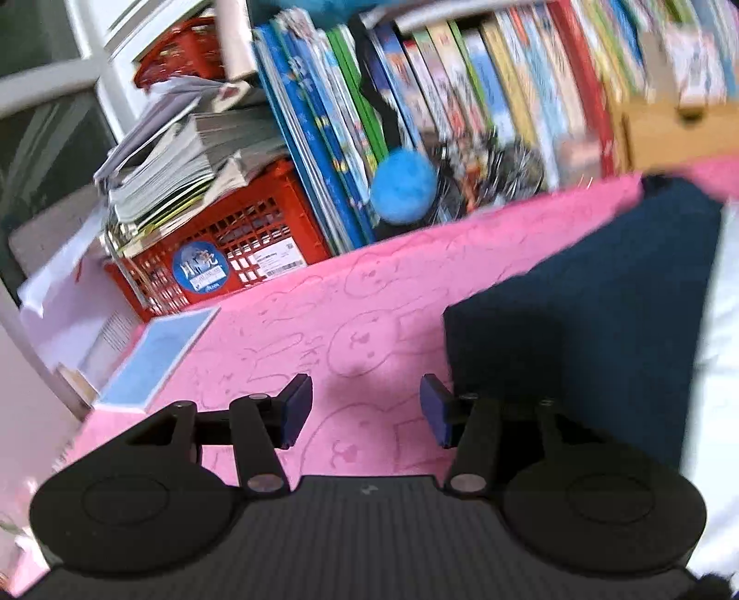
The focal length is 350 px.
- estimated depth of the spot at (183,431): 7 cm.
- closest between the spot at (371,67) and the spot at (516,498): The spot at (516,498).
- camera-to-spot at (492,273) distance: 26 cm.
- lens-to-spot at (577,128) distance: 30 cm.
- measured depth of the spot at (162,85): 25 cm.
